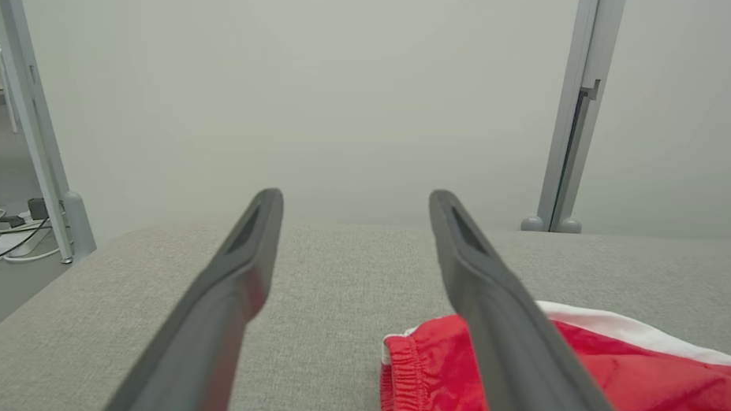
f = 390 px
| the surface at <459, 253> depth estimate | 3 inches |
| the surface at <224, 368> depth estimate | 3 inches |
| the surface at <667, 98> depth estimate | 25 inches |
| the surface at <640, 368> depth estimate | 8 inches |
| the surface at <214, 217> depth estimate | 33 inches |
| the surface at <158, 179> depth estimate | 32 inches |
